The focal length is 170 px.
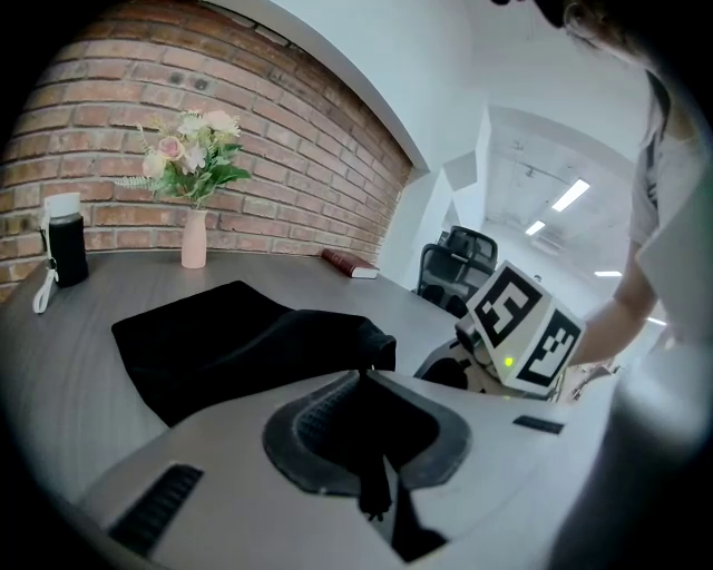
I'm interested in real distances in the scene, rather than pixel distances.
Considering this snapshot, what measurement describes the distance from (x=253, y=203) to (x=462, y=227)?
3.257ft

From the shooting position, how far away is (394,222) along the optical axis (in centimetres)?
102.7

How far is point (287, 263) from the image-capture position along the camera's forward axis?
53.1 centimetres

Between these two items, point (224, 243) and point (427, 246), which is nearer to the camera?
point (224, 243)

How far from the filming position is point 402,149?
0.794 meters

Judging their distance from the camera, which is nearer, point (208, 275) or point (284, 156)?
point (208, 275)

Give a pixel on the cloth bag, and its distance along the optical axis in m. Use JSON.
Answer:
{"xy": [222, 333], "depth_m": 0.189}

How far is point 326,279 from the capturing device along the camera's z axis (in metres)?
0.515

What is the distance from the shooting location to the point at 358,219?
2.701ft

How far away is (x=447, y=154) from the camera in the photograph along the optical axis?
30.51 inches

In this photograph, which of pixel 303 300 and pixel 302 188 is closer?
pixel 303 300

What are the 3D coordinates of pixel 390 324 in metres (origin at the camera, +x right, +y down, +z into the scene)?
(0.078, 0.094, 0.393)

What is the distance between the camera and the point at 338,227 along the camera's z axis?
29.59 inches

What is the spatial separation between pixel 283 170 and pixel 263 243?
252mm

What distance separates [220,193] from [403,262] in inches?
37.67

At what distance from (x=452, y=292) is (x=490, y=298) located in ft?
3.065

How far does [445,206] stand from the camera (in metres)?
1.101

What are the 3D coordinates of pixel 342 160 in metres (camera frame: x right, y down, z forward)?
(-0.063, -0.510, 0.589)
